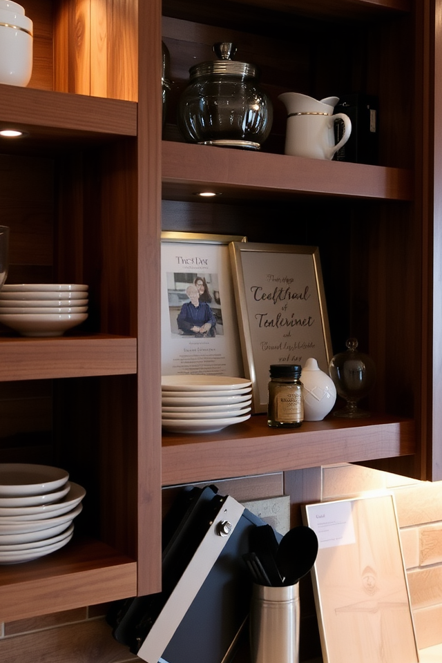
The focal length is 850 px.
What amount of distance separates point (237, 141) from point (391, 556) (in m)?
0.94

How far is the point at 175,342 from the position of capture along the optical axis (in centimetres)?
157

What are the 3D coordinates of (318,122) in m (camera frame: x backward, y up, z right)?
(-1.52, 0.38, 0.18)

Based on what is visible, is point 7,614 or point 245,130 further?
point 245,130

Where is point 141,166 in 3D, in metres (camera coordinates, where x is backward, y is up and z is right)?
(-1.22, 0.24, -0.12)

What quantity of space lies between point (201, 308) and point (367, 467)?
452 mm

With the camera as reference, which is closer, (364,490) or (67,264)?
(67,264)

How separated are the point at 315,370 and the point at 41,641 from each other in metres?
0.67

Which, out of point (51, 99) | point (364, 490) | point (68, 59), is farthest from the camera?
point (364, 490)

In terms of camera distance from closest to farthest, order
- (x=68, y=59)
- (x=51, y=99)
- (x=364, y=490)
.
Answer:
1. (x=51, y=99)
2. (x=68, y=59)
3. (x=364, y=490)

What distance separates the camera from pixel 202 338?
1.60m

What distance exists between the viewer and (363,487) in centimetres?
181

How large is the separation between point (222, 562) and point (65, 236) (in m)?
0.66

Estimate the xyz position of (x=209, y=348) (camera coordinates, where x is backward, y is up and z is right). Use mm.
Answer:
(-1608, -32, -22)

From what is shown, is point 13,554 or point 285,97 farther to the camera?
point 285,97

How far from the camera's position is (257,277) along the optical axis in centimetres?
168

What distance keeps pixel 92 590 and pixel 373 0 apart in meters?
1.10

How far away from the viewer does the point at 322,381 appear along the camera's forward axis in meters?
1.54

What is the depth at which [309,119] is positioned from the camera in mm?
1515

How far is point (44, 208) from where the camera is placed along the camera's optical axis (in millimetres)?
1472

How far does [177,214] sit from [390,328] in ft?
1.52

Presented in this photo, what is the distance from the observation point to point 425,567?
191 cm

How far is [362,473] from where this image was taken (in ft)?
5.94
